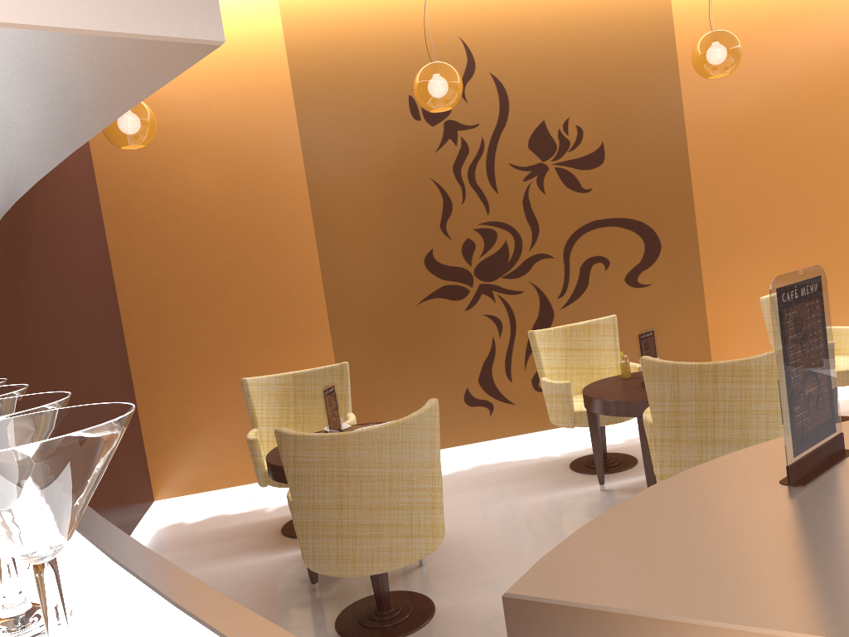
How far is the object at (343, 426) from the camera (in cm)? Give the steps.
Endpoints: (324, 431), (351, 424)
True span: about 17.4 cm
Span in the image = sqrt((351 - 324)^2 + (431 - 424)^2) = 28 px
Focal length: about 740 px
Distance = focal length * true span / span in the image = 740 * 17.4 / 28 = 459.9 cm
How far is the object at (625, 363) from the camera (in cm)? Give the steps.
Endpoints: (621, 351), (625, 379)
True span: about 18.0 cm
Span in the image = sqrt((625 - 621)^2 + (379 - 351)^2) = 28 px
Distance = focal length * true span / span in the image = 740 * 18.0 / 28 = 475.7 cm
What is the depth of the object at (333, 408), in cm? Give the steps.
Endpoints: (329, 385), (336, 431)
True span: about 26.2 cm
Span in the image = sqrt((336 - 329)^2 + (431 - 385)^2) = 47 px
Distance = focal length * true span / span in the image = 740 * 26.2 / 47 = 412.5 cm
